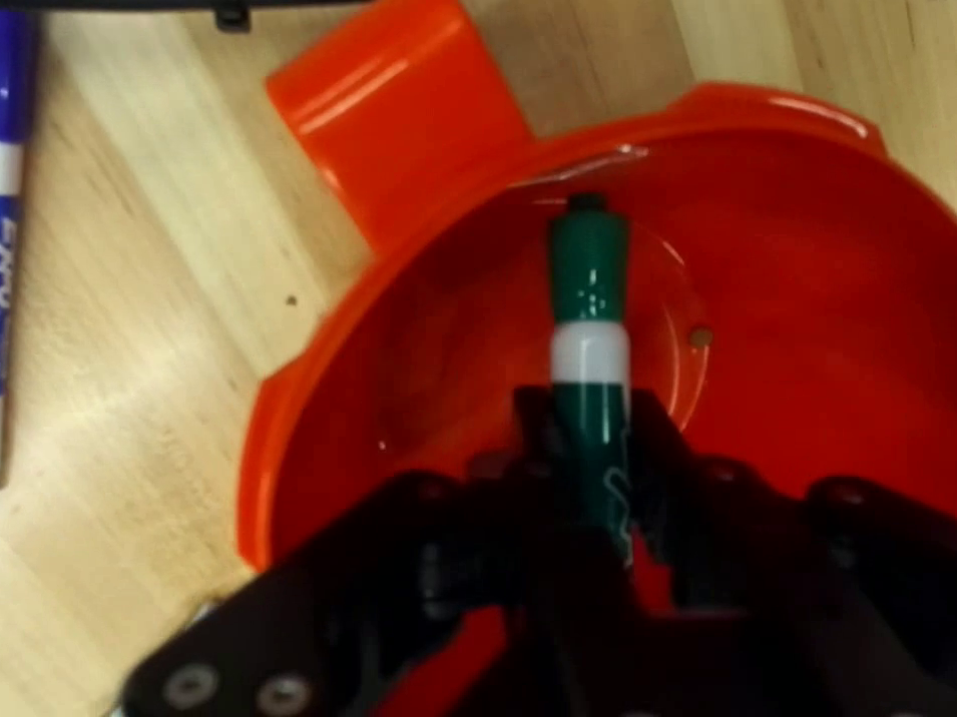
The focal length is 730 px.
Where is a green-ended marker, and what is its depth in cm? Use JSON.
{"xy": [589, 229], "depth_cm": 15.3}
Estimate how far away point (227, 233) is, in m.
0.179
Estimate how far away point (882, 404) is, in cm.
16.0
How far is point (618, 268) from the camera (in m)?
0.154
